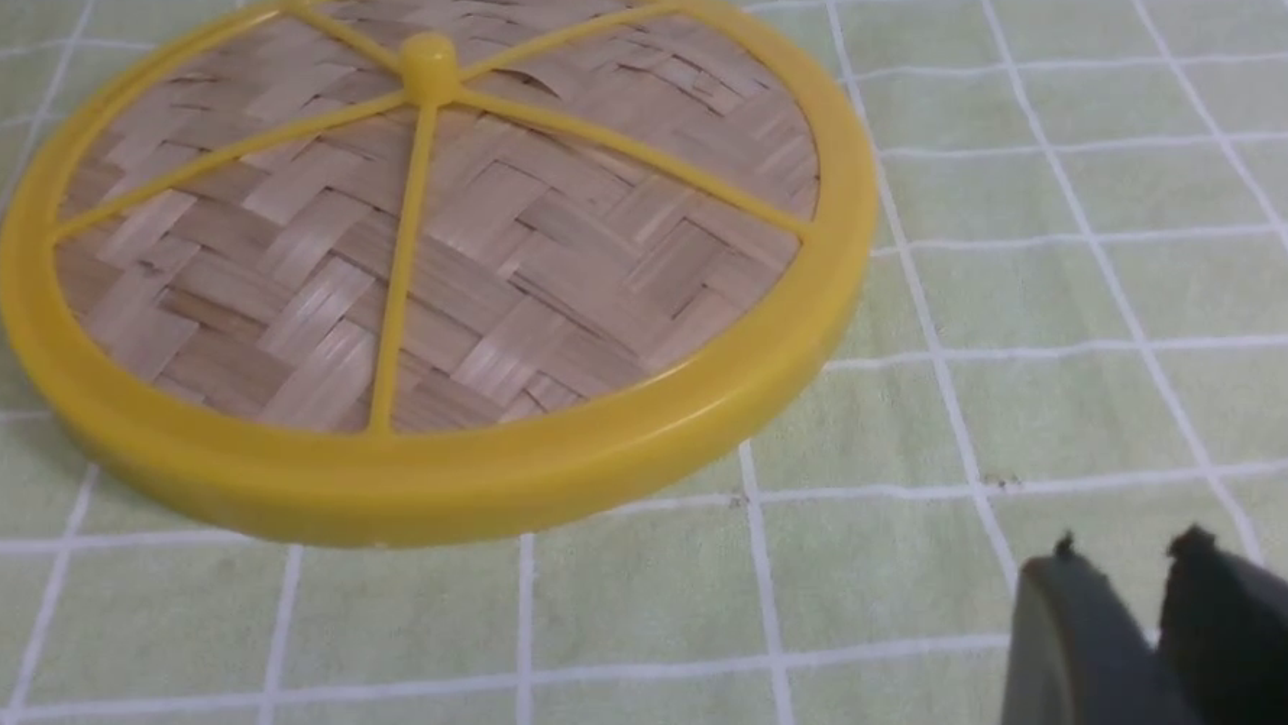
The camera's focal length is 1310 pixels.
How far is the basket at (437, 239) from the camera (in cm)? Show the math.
Physical size ~ 21.2 cm
Edges: (0, 305), (875, 205)
Size in pixels = sqrt((875 - 0)**2 + (305 - 205)**2) = 881 px
Depth = focal length * physical size / size in pixels = 1310 * 21.2 / 881 = 31.5 cm
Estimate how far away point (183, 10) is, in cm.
44.5
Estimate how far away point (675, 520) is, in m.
0.277
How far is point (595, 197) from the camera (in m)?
0.312
